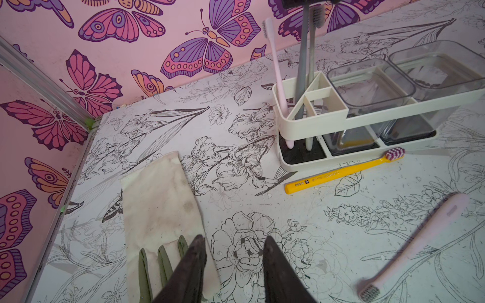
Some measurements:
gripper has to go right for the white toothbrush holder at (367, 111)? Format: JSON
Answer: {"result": true}
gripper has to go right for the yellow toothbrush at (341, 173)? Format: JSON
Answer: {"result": true}
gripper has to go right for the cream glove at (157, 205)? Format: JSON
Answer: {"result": false}
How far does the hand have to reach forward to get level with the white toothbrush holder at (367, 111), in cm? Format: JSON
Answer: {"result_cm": 13.6}
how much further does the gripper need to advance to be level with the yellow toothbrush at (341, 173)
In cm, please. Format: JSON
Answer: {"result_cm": 15.3}
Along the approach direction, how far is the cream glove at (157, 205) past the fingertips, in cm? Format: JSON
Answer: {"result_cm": 15.9}
